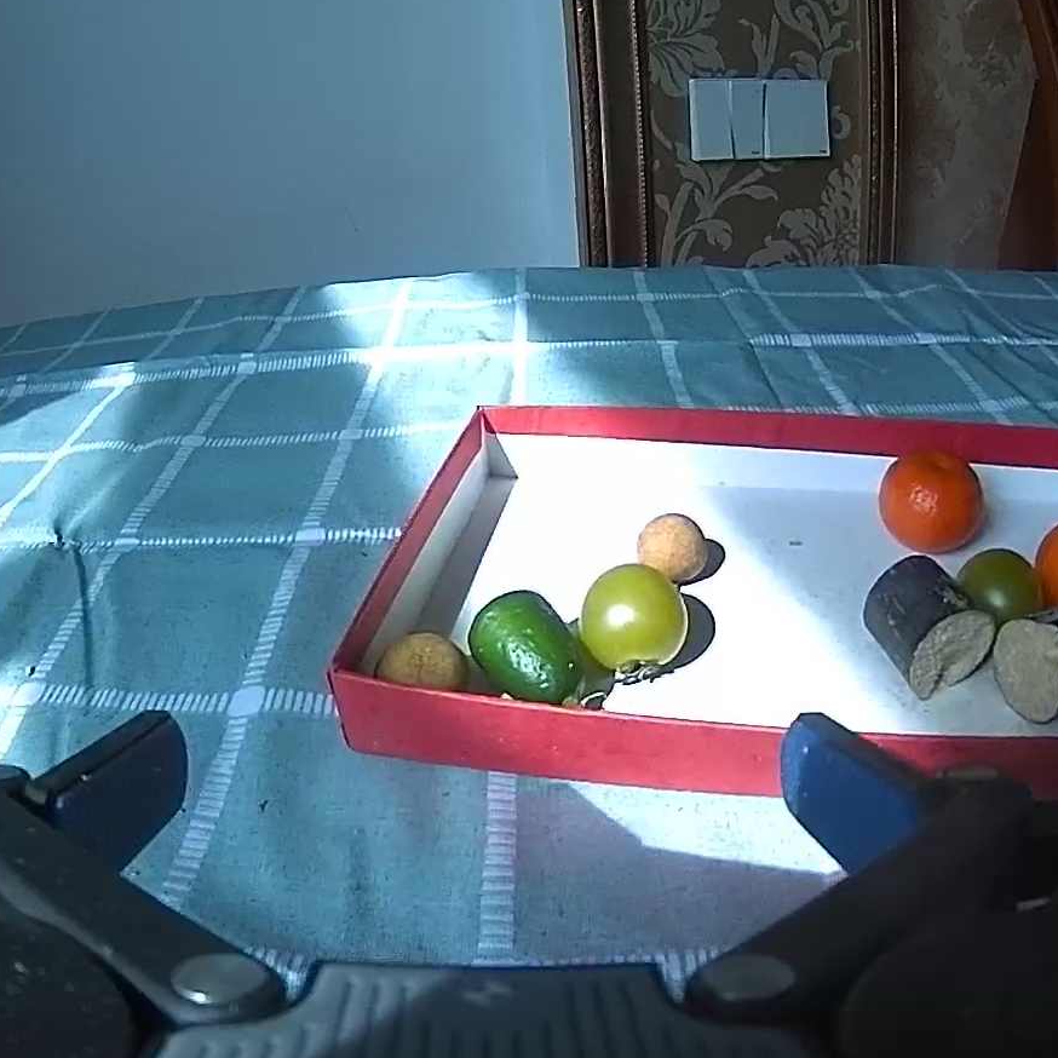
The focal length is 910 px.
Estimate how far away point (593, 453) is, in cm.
40.1
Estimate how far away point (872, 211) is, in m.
0.96
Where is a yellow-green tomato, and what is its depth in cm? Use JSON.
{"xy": [633, 620], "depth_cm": 27.8}
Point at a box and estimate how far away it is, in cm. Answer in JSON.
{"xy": [540, 500], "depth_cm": 39.4}
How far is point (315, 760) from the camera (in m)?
0.27
